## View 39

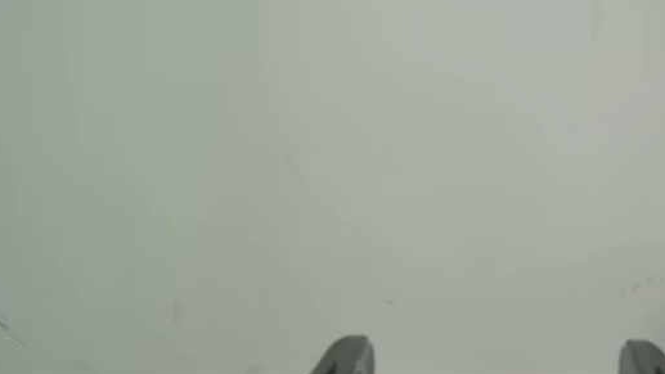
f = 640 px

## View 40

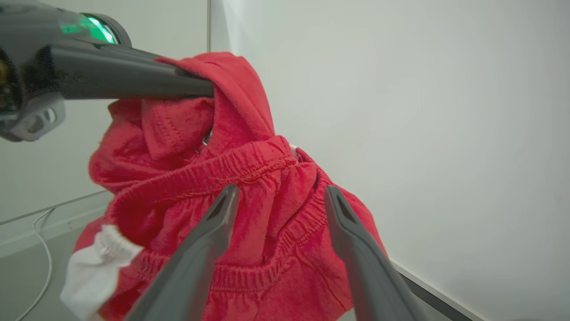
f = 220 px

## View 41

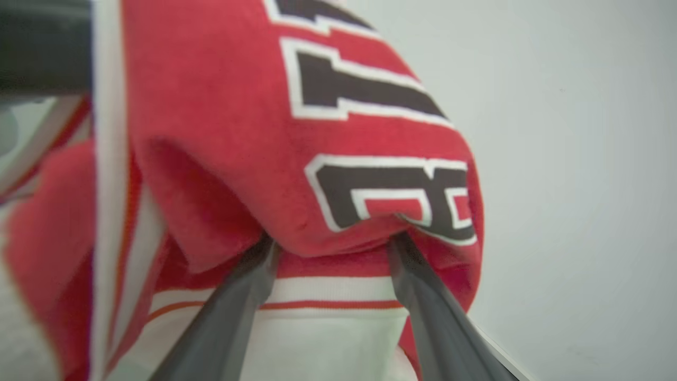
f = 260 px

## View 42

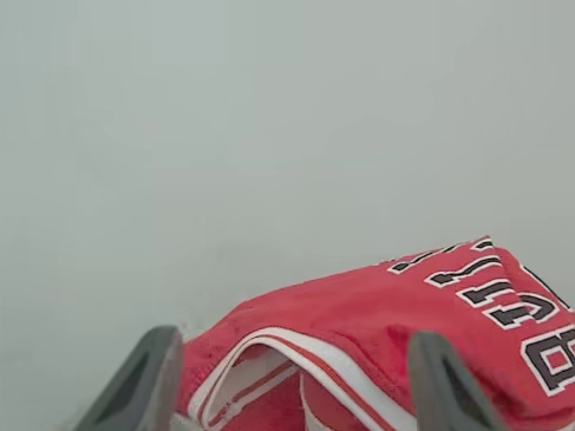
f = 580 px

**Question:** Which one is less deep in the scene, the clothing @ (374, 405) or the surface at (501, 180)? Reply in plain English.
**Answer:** The clothing @ (374, 405) sits closer.

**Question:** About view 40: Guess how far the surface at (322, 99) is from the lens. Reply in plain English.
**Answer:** The depth is 20.2 in.

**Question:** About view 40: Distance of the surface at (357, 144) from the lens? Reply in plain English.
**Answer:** About 19.3 in from the camera.

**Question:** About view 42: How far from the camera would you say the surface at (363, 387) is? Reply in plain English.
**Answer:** Estimated at 8.6 in.

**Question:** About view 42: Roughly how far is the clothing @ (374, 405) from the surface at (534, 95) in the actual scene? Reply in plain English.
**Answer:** Somewhere around 21.4 in.

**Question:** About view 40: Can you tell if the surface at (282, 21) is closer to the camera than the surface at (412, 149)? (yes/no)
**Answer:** no

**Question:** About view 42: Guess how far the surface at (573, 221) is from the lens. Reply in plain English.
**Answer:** The depth is 28.7 in.

